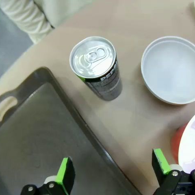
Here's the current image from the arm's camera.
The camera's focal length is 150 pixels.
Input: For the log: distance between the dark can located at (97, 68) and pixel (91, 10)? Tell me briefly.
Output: Around 9.2 in.
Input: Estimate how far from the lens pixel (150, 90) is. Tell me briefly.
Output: 7.7 in from the camera.
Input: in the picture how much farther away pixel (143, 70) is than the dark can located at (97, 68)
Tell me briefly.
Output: 2.1 in, approximately.
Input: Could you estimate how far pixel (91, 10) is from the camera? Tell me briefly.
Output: Around 11.9 in.
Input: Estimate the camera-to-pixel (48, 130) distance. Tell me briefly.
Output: 10.2 in, roughly.
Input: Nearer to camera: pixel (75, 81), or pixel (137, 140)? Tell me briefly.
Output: Closer: pixel (137, 140)
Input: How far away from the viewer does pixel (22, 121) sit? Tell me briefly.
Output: It's about 10.8 in away.
